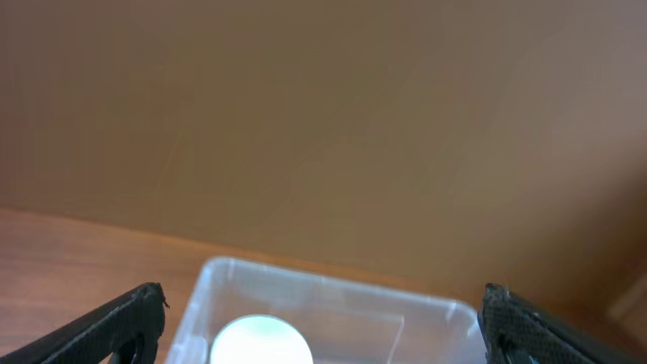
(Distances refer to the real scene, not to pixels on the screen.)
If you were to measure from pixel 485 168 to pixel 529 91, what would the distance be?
6.08 inches

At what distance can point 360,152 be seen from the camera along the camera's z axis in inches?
23.42

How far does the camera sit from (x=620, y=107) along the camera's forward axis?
61.1 cm

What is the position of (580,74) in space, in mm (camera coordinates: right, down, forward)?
(453, -192, 573)

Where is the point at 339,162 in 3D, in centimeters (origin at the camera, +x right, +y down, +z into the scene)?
(2.7, -3.8, 59.9)

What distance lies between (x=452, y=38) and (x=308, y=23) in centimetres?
23.1

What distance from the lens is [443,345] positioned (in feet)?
1.612

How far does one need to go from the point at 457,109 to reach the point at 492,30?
13.3cm

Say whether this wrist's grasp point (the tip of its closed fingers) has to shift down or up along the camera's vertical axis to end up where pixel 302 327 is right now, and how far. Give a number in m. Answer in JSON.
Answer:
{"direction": "down", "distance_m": 0.169}

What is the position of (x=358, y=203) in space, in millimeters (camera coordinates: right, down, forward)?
(66, 40, 640)

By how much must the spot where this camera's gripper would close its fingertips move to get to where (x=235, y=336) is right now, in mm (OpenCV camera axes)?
(-106, 151, 297)

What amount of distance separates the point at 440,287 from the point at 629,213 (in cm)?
45.6

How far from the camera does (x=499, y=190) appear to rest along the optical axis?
2.175 ft

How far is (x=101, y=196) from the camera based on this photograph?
1.900 ft

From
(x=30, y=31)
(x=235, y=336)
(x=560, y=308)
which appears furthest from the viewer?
(x=560, y=308)

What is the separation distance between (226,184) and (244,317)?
0.246 meters

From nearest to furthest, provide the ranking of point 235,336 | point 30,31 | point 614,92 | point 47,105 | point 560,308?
point 235,336, point 30,31, point 47,105, point 614,92, point 560,308

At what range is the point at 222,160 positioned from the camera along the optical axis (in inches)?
22.67

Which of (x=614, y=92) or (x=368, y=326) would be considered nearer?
(x=368, y=326)

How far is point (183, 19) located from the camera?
0.474 meters

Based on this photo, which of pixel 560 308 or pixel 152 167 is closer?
pixel 152 167

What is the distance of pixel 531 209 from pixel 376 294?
45.3cm

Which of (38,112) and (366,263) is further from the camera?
(366,263)

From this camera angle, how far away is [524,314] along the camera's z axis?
0.245 ft

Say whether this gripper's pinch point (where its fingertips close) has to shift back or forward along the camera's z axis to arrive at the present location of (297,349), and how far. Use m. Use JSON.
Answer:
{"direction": "forward", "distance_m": 0.308}

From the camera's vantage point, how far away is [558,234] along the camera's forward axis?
734 millimetres

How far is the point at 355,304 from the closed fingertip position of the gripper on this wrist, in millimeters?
385
